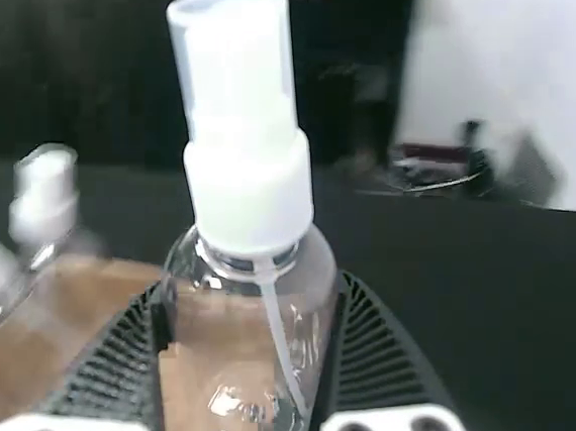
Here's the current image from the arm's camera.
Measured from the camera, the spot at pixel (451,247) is 0.341m away.
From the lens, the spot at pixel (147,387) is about 0.088m away.
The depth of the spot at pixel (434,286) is 0.318m.
